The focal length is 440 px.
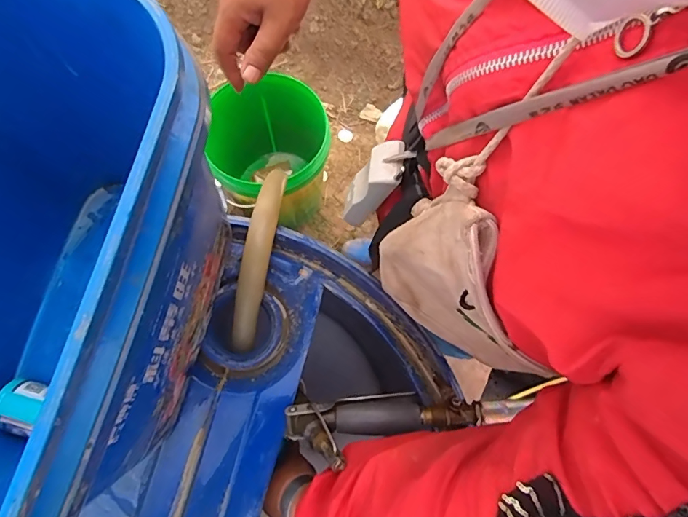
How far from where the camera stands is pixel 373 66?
163.9 centimetres

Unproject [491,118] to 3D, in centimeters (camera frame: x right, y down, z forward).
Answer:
(7.2, -6.9, 21.6)

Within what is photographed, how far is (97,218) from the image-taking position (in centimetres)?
45.1

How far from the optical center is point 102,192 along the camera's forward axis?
0.453m

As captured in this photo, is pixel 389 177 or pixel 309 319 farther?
pixel 309 319

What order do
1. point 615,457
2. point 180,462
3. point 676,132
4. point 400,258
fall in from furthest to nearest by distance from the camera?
point 180,462 → point 400,258 → point 615,457 → point 676,132

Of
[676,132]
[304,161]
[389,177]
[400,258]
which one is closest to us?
[676,132]

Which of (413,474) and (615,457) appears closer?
(615,457)

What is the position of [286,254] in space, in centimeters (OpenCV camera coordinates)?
(-6.3, -0.4, 48.3)

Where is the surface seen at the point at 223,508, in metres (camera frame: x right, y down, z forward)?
(-0.116, 0.241, 0.424)

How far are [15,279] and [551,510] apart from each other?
0.444m

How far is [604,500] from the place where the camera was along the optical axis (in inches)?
6.67

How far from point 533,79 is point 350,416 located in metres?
0.338

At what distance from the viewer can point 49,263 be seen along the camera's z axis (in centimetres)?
42.7

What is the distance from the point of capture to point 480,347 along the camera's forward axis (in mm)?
376

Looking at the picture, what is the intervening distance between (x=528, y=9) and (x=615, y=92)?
66 millimetres

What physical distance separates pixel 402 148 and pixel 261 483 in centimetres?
34.7

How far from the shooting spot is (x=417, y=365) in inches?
18.23

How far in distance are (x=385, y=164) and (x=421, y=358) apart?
0.689 ft

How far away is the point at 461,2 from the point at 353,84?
1505 millimetres

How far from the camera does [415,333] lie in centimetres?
45.2

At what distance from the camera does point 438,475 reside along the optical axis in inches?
11.53

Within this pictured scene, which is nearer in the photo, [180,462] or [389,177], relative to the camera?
[389,177]
